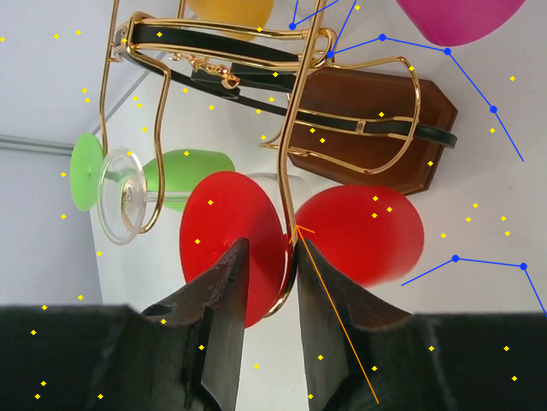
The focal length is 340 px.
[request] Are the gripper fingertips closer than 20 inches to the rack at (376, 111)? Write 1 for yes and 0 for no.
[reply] 1
